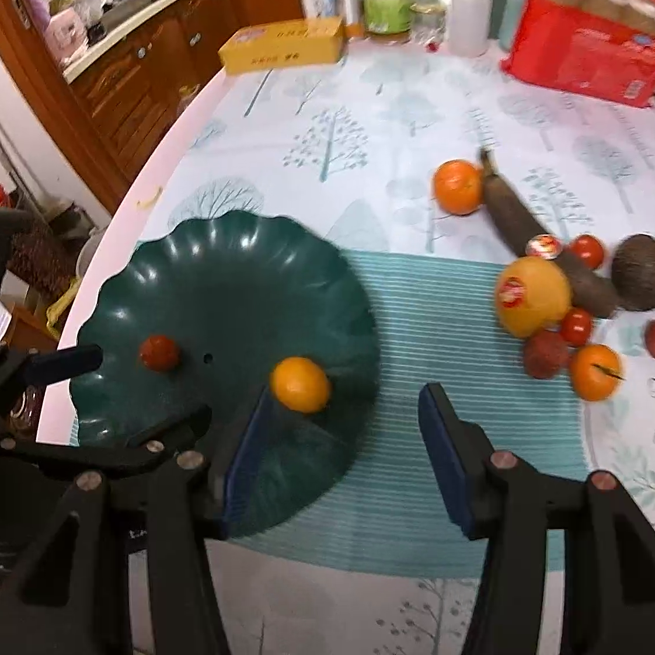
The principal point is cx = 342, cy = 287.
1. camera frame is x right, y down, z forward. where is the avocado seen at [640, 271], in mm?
(217, -19, 196)
